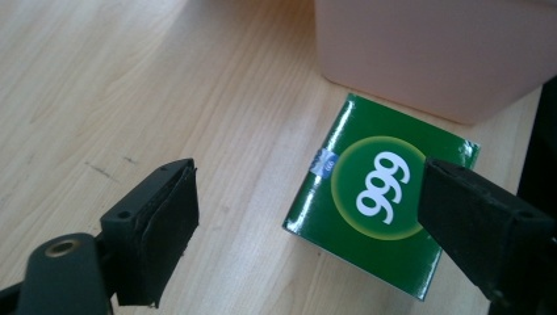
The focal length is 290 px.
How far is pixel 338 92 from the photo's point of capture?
273 millimetres

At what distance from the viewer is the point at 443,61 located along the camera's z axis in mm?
200

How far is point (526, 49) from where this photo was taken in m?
0.170

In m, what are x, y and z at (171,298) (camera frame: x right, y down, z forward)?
(-0.079, 0.103, 0.208)

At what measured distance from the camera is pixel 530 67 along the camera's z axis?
0.589 ft

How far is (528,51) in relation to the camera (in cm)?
17.1

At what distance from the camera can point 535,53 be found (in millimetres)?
170

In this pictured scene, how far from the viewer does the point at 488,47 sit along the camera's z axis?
17.8cm

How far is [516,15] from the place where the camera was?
15.5 centimetres

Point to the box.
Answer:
(384, 222)
